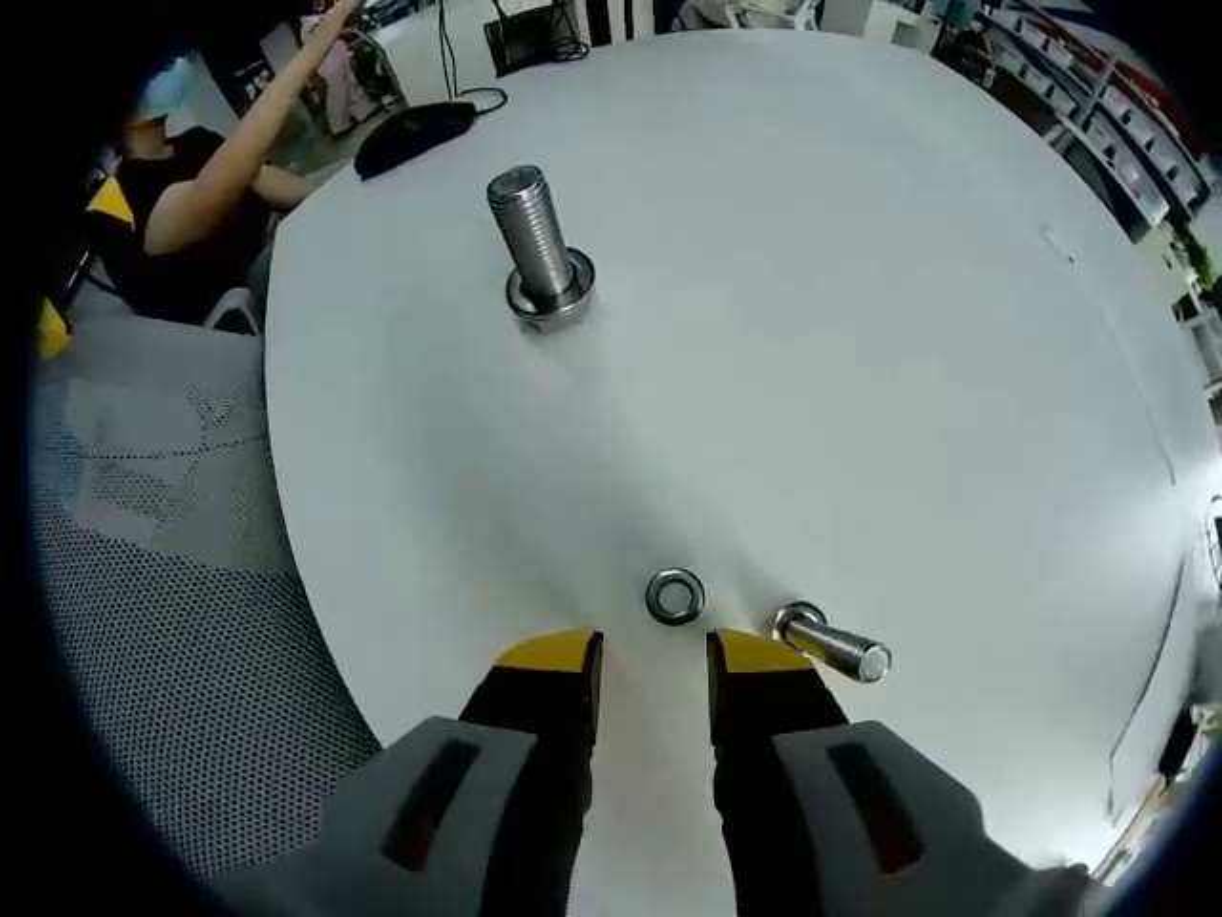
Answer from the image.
Question: For a two-finger grasp, how wide is the small steel washer at 669,577 (m)?
Answer: 0.019

